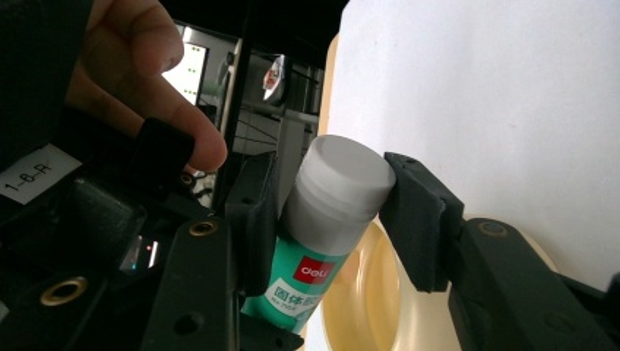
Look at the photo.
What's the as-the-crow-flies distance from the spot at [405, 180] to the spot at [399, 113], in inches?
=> 9.9 in
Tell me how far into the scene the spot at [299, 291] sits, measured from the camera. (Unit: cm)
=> The spot at [299, 291] sits about 10.6 cm away.
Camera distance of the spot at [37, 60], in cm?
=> 8.1 cm, roughly.
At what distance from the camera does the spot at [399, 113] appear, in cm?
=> Depth: 32.5 cm.
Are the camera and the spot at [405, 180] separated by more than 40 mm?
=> Yes.
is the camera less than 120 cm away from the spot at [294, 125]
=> No.
